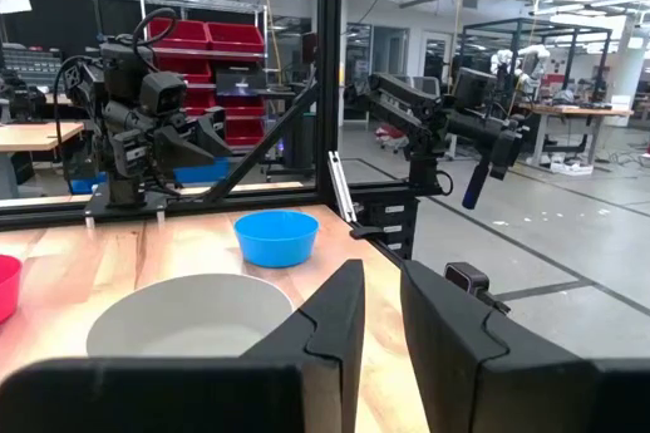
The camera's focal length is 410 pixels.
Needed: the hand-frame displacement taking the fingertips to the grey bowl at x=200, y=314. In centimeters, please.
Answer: 15.6 centimeters left, 17.7 centimeters down, 24.4 centimeters forward.
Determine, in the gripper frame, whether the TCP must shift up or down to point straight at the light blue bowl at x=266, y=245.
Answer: Down.
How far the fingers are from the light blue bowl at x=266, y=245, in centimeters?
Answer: About 44.8 centimeters.
